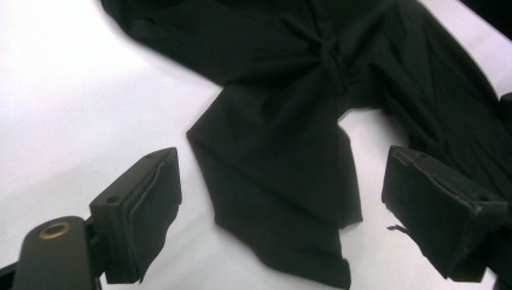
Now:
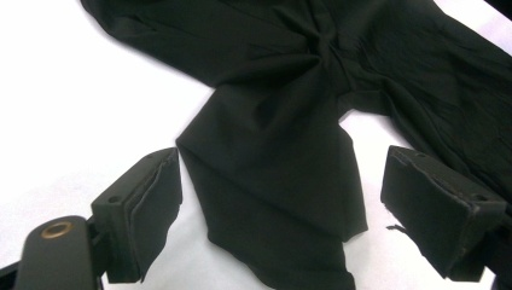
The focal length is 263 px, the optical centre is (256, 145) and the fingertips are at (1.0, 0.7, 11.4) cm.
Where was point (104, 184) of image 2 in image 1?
[120, 169]
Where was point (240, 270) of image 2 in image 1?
[244, 251]
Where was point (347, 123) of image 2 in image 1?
[345, 123]
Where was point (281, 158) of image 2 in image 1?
[283, 152]
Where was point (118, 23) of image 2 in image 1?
[136, 25]
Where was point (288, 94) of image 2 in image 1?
[291, 94]
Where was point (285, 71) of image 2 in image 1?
[289, 73]
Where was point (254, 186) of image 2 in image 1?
[258, 176]
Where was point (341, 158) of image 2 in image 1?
[339, 155]
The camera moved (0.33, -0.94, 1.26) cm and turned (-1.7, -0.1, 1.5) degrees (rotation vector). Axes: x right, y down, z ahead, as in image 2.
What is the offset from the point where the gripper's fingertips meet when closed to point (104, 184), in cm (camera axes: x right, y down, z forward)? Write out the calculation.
In image 1: (120, 169)
Lens distortion: small
Corrected for the turn = (120, 169) rotated by (1.7, 0.1, -1.5) degrees = (121, 165)
Shift in y = 165 - 184 = -19 px
Pixels from centre = 165 - 145 = 20 px
Depth = (focal length * move down - pixels from centre * move ahead) / shift = (263 * (-0.94) - 20 * 1.26) / (-19) = (-247.22 - 25.2) / (-19) = -272.42 / (-19) = 14.3 cm
Right of the camera = (x - centre x) * depth / focal length = (104 - 256) * 14.3 / 263 = -8.3 cm
Down from the camera = (y - centre y) * depth / focal length = (184 - 145) * 14.3 / 263 = 2.1 cm
From the fingertips = (right, down, depth) - fingertips = (-8.3, 2.1, 14.3) - (1.0, 0.7, 11.4) = (-9.3, 1.4, 2.9) cm
Between the fingers? no
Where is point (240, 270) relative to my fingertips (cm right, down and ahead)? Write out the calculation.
In image 1: (244, 251)
Lens distortion: small
Corrected for the turn = (244, 251) rotated by (1.7, 0.1, -1.5) degrees = (247, 242)
Shift in y = 242 - 270 = -28 px
Pixels from centre = 242 - 145 = 97 px
Depth = (focal length * move down - pixels from centre * move ahead) / shift = (263 * (-0.94) - 97 * 1.26) / (-28) = (-247.22 - 122.22) / (-28) = -369.44 / (-28) = 13.2 cm
Right of the camera = (x - centre x) * depth / focal length = (240 - 256) * 13.2 / 263 = -0.8 cm
Down from the camera = (y - centre y) * depth / focal length = (270 - 145) * 13.2 / 263 = 6.3 cm
From the fingertips = (right, down, depth) - fingertips = (-0.8, 6.3, 13.2) - (1.0, 0.7, 11.4) = (-1.8, 5.6, 1.8) cm
Between the fingers? no
